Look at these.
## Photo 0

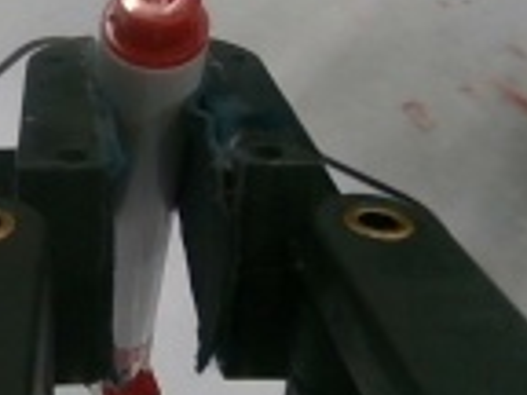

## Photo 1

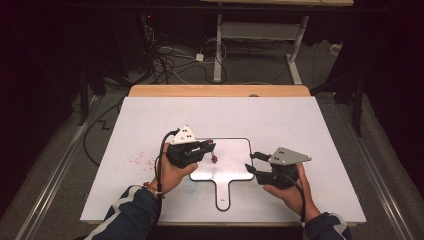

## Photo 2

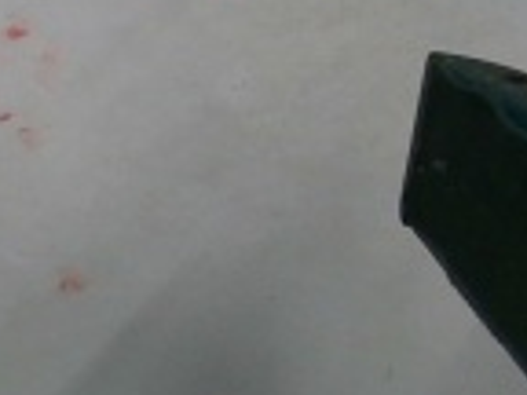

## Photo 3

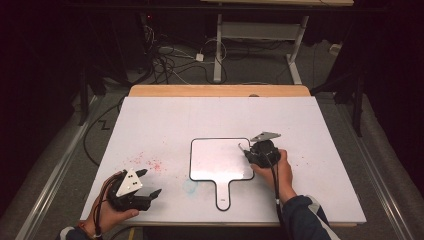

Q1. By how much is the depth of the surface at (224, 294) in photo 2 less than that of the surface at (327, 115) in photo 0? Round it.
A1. 16 centimeters

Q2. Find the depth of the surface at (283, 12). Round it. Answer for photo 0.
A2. about 33 centimeters

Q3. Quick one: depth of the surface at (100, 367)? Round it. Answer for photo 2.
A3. about 13 centimeters

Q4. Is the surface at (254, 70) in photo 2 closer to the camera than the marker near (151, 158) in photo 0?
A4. no

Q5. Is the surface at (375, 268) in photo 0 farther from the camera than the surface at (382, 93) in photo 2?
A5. no

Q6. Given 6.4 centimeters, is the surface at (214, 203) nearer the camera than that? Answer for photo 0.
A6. no

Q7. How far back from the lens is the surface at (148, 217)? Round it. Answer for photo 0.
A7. about 11 centimeters

